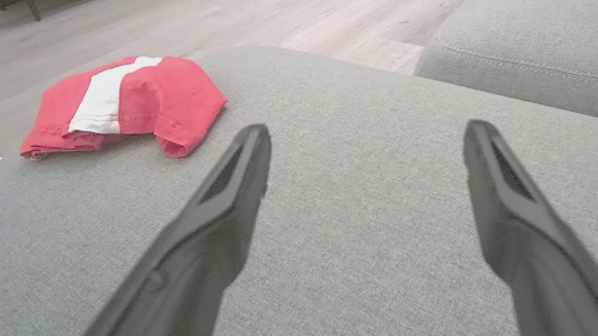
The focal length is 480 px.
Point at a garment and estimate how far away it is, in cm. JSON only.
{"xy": [145, 95], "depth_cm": 44.1}
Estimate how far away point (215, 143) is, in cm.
42.9
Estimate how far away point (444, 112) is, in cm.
45.4
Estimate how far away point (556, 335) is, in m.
0.07
